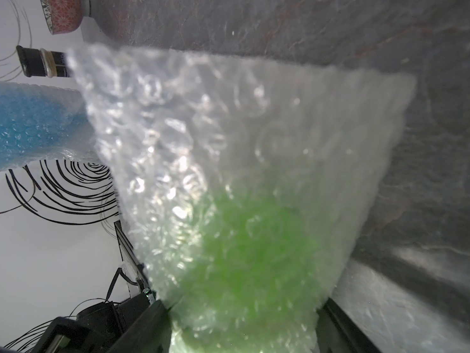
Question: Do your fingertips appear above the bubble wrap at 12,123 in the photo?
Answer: no

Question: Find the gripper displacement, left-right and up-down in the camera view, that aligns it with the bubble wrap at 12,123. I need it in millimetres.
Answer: left: 257 mm and up: 42 mm

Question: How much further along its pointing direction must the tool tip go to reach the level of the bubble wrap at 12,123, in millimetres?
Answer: 173 mm

